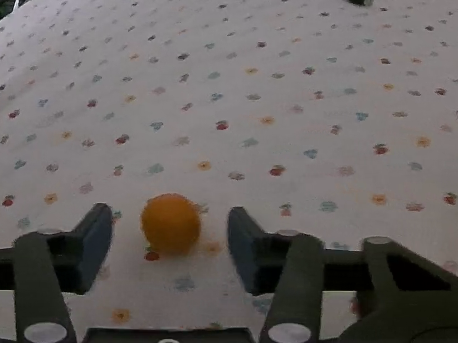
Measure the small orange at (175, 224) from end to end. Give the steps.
Real size ≈ 2.4 cm
Opposite edges: (141, 224), (200, 224)
Apparent size = 200 − 141 = 59 px
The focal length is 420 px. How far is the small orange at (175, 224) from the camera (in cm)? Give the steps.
Depth = focal length × real size / apparent size = 420 × 2.4 / 59 = 17.1 cm
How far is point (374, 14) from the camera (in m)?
0.31
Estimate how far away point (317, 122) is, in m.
0.22
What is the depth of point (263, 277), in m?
0.09
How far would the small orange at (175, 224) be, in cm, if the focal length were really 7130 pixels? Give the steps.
Depth = focal length × real size / apparent size = 7130 × 2.4 / 59 = 290.0 cm
